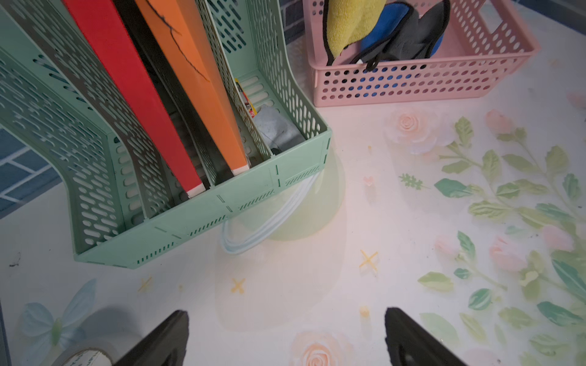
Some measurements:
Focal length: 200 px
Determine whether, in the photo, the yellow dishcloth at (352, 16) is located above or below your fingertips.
The yellow dishcloth at (352, 16) appears above the fingertips in the photo.
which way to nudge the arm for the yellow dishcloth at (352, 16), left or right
From what I can see, right.
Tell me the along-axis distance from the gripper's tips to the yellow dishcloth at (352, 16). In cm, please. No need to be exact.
It's 26cm.
